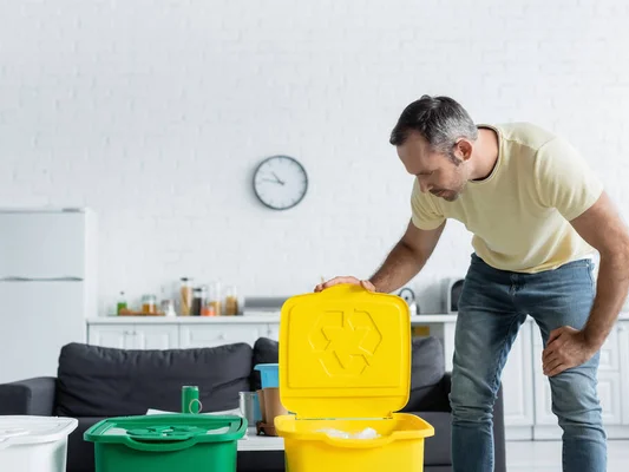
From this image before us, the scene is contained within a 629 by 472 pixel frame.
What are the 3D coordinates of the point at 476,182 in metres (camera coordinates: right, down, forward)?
(0.44, -0.14, 2.19)

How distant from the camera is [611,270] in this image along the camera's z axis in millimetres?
2016

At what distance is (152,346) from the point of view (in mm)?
5278

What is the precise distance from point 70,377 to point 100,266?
7.03ft

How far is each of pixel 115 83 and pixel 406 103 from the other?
6.92ft

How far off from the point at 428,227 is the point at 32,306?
3.55m

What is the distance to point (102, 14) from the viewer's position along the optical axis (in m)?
5.93

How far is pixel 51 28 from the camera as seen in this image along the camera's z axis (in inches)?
234

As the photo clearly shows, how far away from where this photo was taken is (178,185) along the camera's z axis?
5.86 metres

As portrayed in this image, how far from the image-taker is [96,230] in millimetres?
5727

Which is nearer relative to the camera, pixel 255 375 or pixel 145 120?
pixel 255 375

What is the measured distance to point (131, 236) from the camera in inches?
229

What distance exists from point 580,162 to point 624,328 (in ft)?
11.6

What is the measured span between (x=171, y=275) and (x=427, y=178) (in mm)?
3908

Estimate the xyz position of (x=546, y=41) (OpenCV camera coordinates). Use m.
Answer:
(1.69, -1.41, 5.90)

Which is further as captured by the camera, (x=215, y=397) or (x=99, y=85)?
(x=99, y=85)

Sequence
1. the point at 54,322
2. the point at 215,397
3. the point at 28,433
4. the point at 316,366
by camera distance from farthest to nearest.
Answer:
the point at 54,322
the point at 215,397
the point at 316,366
the point at 28,433

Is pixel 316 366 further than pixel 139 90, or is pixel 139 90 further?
pixel 139 90

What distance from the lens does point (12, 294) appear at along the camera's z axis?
525cm

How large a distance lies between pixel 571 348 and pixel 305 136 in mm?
3995

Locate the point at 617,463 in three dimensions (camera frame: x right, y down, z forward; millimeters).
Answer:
(1624, 1216, 4350)

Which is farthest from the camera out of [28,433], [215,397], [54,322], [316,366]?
[54,322]

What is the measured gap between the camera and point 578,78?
589cm
